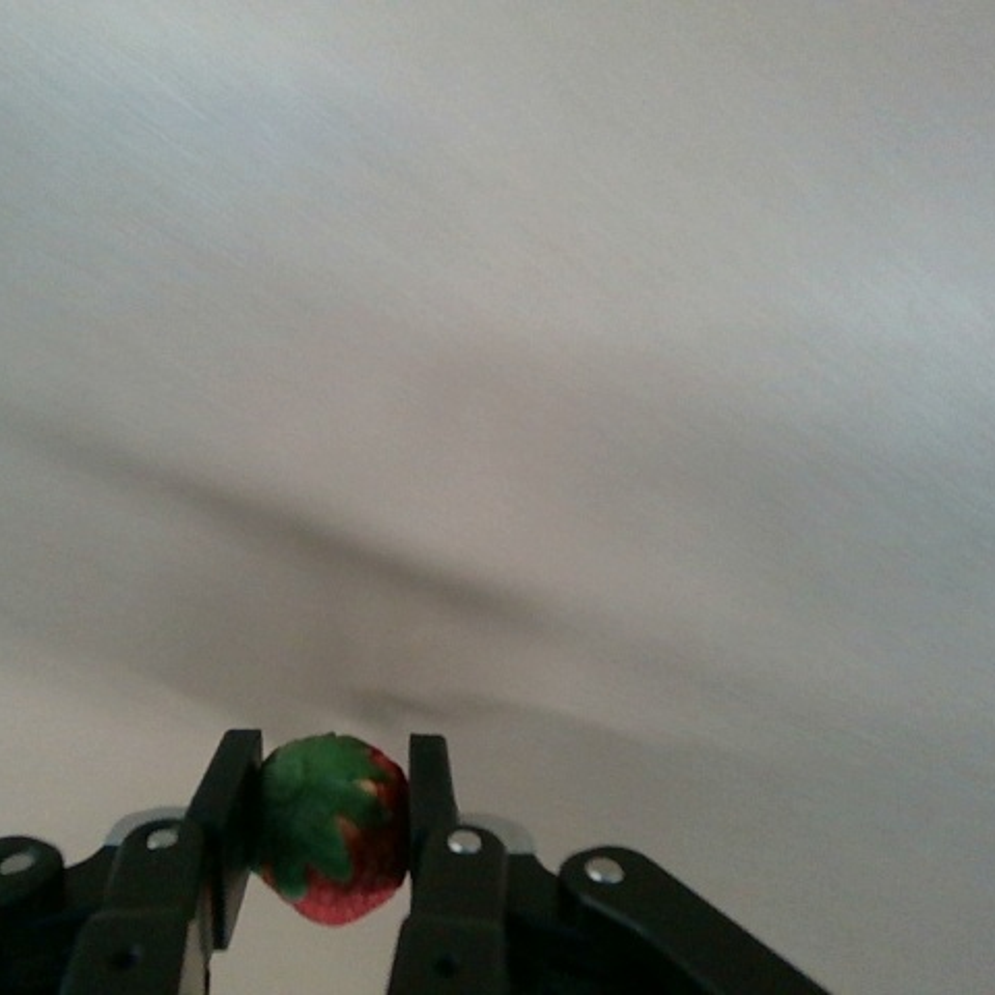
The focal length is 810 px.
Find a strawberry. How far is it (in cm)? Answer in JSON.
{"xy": [330, 830], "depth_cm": 13.4}
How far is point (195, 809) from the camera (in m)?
0.130
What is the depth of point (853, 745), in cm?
16.9
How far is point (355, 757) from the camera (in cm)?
14.3
